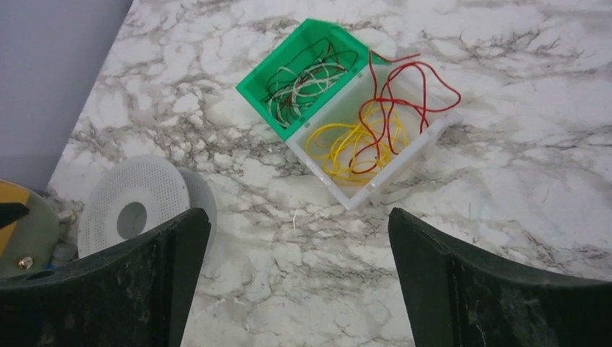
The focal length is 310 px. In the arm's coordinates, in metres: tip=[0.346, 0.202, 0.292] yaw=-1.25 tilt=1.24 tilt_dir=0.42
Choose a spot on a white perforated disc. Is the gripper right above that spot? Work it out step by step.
White perforated disc: at (138, 196)
Where the gripper would land: (369, 261)
Gap right in the picture ≈ -0.316 m
Gap up in the picture ≈ 0.096 m
Picture right, in the arm's axes = (cos(yaw), sin(yaw)) = (cos(-1.25), sin(-1.25)) = (0.315, -0.949)
Picture up, in the arm's axes = (-sin(yaw), cos(yaw)) = (0.949, 0.315)
Move = gap right × picture right + gap up × picture up = -0.316 × (0.315, -0.949) + 0.096 × (0.949, 0.315) = (-0.008, 0.330) m
Target = tip + move = (0.346, 0.202) + (-0.008, 0.330) = (0.338, 0.532) m
Length of the move = √((-0.008)² + 0.330²) = 0.330 m
Lined up (within 0.02 m)? 0.330 ≥ 0.02, so no
